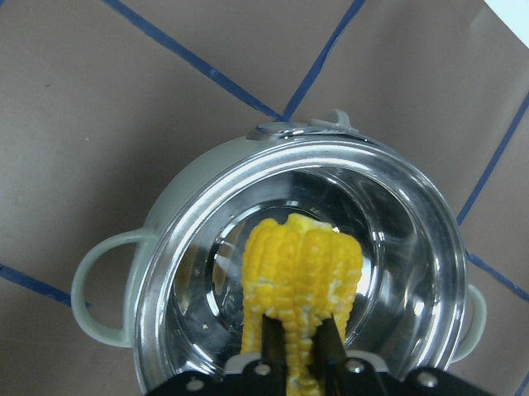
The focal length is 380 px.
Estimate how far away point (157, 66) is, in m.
0.33
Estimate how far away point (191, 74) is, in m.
0.34
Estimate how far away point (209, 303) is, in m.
0.33
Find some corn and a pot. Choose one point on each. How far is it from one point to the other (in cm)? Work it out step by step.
Corn: at (302, 267), depth ~ 14.8 cm
Pot: at (419, 297), depth ~ 31.2 cm
Difference in the image plane ~ 12.3 cm
Depth difference = 31.2 - 14.8 = 16.4 cm
Straight-line distance = sqrt(difference in the image plane**2 + depth difference**2) = sqrt(12.3**2 + 16.4**2) = 20.5 cm
